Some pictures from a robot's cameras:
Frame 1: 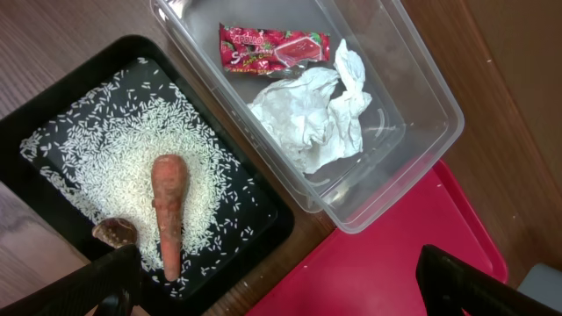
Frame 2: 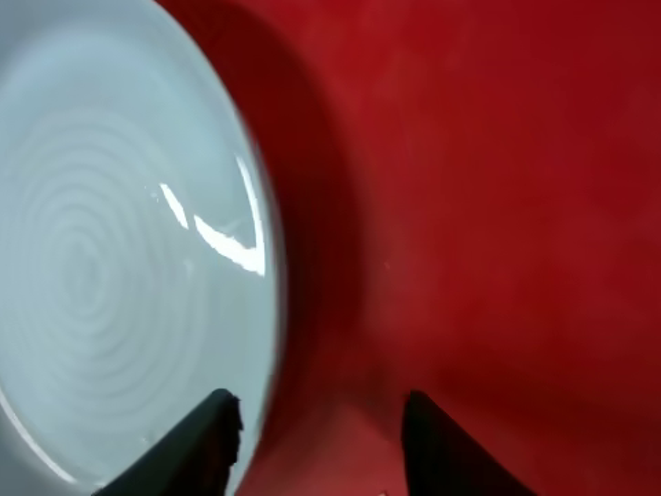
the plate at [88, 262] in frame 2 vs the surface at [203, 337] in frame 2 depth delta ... 0.020 meters
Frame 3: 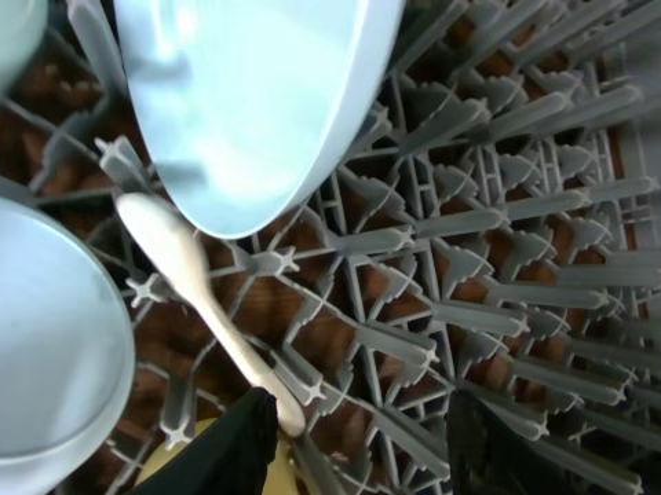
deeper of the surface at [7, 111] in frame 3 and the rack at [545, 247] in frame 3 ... the rack at [545, 247] in frame 3
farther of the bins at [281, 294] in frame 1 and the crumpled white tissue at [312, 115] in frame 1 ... the bins
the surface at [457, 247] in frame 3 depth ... 0.285 meters
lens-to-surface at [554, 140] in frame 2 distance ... 0.092 meters
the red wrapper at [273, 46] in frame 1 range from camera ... 0.329 meters
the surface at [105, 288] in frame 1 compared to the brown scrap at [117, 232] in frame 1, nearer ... the surface at [105, 288] in frame 1
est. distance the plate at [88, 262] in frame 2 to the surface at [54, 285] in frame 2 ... 0.022 meters
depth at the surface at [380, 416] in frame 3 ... 0.262 meters
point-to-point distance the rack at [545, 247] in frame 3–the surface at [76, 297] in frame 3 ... 0.273 meters
